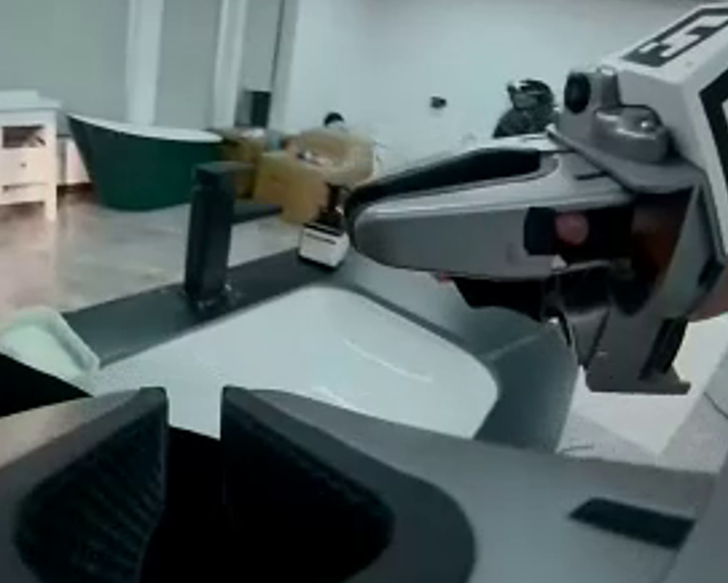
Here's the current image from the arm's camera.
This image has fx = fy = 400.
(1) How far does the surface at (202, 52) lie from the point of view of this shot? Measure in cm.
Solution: 304.7 cm
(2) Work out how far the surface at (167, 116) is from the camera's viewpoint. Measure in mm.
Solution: 3016 mm
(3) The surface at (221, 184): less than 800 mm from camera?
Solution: Yes
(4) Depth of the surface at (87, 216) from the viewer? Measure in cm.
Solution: 220.8 cm
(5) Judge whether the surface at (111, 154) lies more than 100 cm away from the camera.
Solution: Yes
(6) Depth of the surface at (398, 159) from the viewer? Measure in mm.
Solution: 5100 mm
